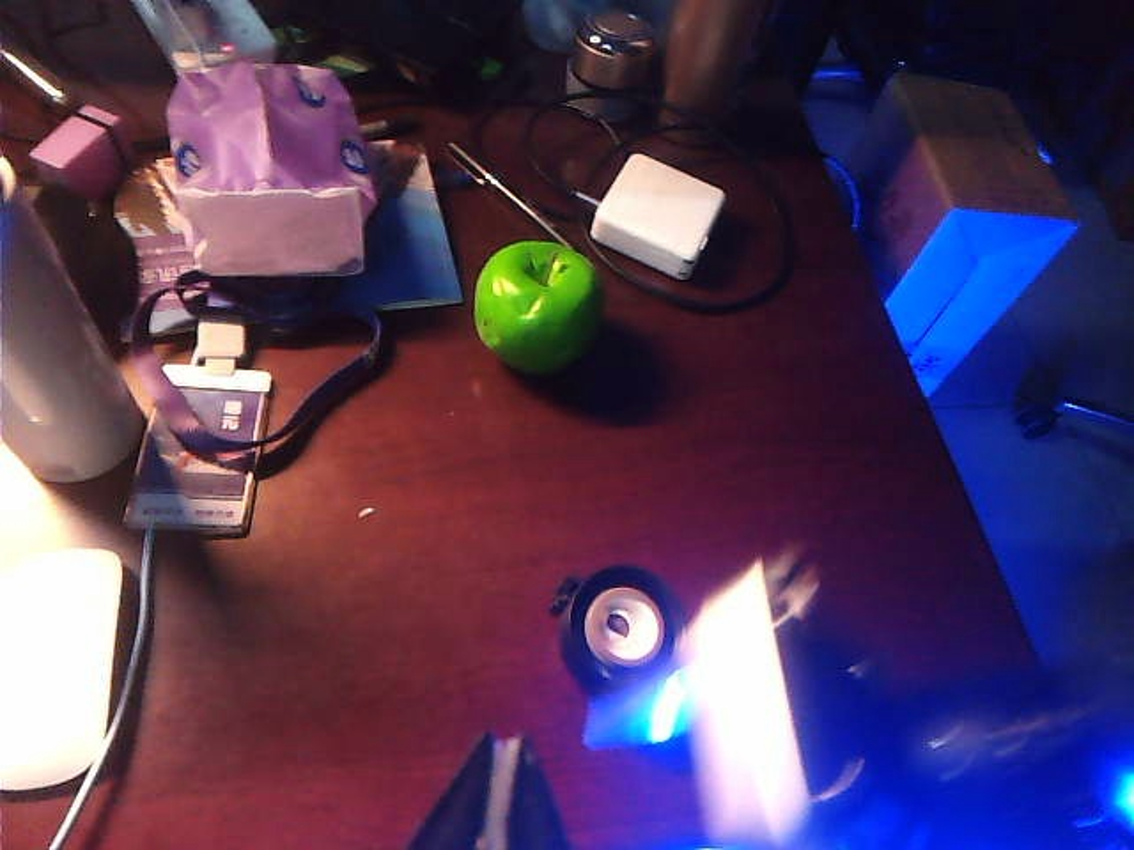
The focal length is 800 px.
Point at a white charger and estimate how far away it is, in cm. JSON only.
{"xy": [656, 216], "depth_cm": 57.4}
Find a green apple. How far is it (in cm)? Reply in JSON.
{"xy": [537, 310], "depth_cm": 46.6}
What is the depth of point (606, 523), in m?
0.473
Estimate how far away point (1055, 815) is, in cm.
23.4
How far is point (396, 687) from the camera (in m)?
0.408
